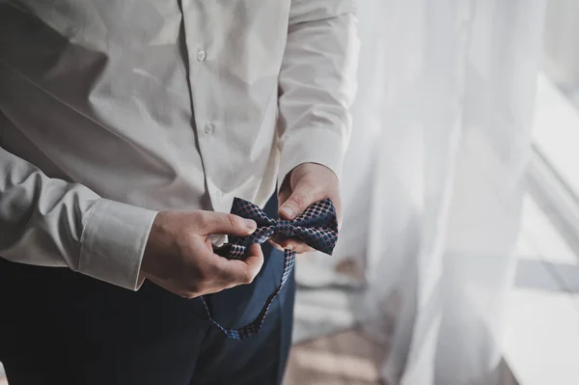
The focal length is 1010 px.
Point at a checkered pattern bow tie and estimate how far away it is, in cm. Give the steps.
Pixel: (267, 227)
Edges: (211, 321), (328, 198)
Size in the image = sqrt((328 - 211)^2 + (321 - 198)^2) = 170 px
Real size: about 17.5 cm
Distance from the camera = focal length * real size / size in the image = 1010 * 17.5 / 170 = 104.0 cm
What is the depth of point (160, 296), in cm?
108.1
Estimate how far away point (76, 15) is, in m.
0.981
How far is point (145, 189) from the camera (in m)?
1.054
